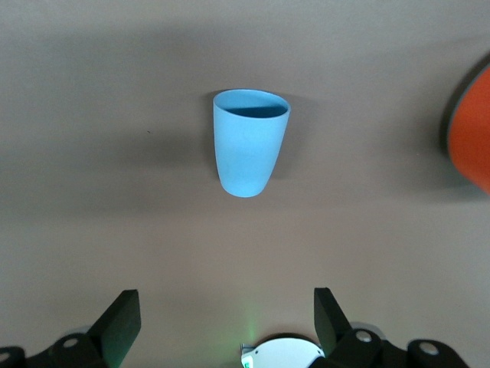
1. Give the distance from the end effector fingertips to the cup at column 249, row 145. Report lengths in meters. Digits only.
0.167
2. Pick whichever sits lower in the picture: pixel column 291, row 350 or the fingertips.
pixel column 291, row 350
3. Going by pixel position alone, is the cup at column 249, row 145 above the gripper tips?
yes
